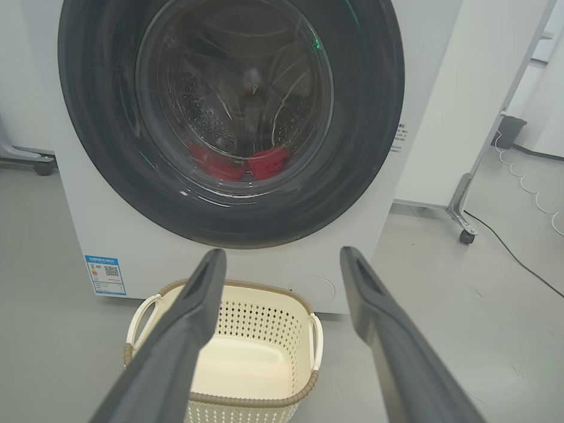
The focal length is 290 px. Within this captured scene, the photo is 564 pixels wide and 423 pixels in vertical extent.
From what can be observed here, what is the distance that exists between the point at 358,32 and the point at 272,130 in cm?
19.7

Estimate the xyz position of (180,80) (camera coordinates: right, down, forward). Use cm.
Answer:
(-15.5, -20.0, 43.6)

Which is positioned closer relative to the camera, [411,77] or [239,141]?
[411,77]

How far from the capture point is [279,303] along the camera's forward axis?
1.707 ft

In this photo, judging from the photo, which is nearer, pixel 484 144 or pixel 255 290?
pixel 255 290

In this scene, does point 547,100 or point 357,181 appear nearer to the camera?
point 357,181

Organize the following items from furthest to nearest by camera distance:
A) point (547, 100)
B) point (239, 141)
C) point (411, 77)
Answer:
point (547, 100)
point (239, 141)
point (411, 77)

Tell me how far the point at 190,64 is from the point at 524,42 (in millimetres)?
1022

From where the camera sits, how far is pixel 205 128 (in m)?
0.49

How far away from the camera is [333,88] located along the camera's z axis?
1.305 ft

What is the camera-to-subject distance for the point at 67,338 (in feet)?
1.72

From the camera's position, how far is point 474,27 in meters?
0.83

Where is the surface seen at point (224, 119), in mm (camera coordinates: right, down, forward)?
(-97, -155, 488)

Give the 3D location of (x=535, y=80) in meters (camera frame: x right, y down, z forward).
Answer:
(2.088, -1.077, 2.311)

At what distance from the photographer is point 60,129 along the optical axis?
1.370ft

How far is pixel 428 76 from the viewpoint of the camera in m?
0.40

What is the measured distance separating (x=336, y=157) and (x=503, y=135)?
2.61m

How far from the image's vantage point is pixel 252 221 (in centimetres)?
47.2

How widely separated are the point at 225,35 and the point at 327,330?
0.59m

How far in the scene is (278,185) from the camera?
48.6 centimetres

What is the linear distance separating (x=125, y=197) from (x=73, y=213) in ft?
0.43

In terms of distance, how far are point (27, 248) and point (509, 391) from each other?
1.12 metres

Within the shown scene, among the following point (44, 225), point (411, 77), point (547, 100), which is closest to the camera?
point (411, 77)
